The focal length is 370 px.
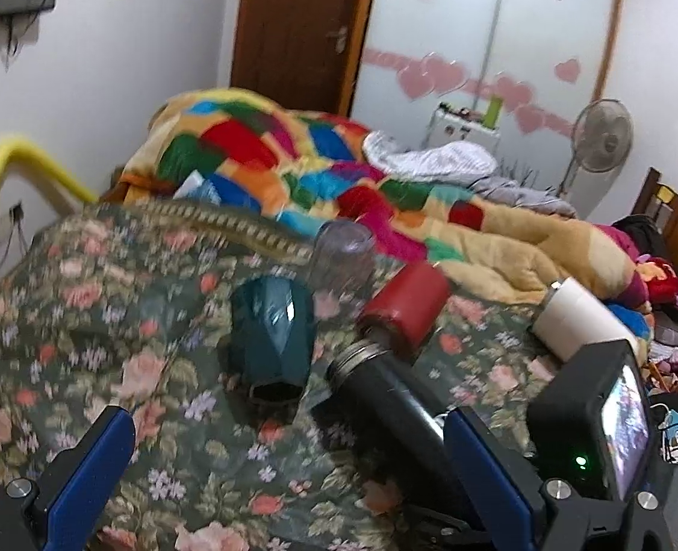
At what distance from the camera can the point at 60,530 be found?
50mm

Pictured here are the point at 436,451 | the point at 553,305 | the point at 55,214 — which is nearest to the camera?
the point at 436,451

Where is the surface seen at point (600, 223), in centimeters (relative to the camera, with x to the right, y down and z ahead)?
(150.8, -32.7, 172.4)

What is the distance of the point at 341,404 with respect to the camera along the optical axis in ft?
0.83

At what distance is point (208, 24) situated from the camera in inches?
79.25

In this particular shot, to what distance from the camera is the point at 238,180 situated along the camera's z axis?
653mm

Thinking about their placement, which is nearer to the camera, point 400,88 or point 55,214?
point 55,214

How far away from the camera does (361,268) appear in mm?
351

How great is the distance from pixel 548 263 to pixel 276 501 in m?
0.72

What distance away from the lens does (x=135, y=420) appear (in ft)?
0.78

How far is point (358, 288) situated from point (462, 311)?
14.4 cm

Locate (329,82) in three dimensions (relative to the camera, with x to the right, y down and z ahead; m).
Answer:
(-0.033, -1.434, 2.495)

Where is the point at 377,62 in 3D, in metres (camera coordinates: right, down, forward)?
(0.258, -1.221, 1.878)

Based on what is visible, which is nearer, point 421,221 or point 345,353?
point 345,353

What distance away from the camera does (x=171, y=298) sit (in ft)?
1.23

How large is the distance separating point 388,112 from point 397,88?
15.9 centimetres

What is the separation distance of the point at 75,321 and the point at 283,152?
62.0 cm

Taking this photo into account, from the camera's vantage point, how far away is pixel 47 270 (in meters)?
0.37

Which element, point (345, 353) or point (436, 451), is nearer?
point (436, 451)

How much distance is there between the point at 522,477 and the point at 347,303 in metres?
0.29

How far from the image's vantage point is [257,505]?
20.7 cm

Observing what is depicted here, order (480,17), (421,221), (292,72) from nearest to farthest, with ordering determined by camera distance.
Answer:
(421,221), (480,17), (292,72)

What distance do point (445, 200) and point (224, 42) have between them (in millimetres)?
2448
